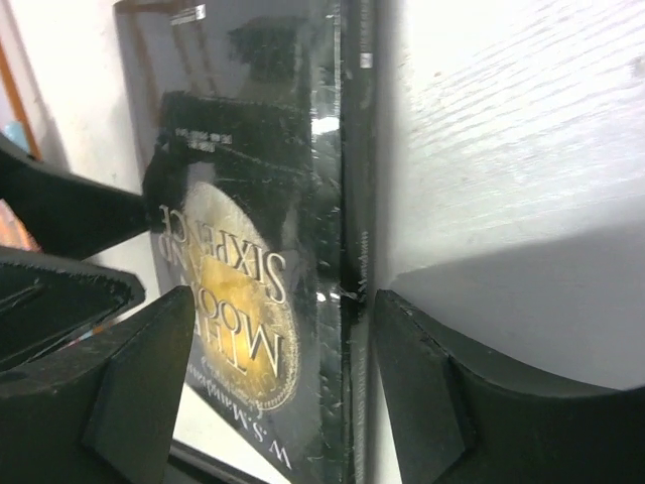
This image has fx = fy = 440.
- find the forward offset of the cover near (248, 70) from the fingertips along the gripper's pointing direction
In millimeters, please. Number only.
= 61
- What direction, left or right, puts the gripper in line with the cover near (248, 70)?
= left
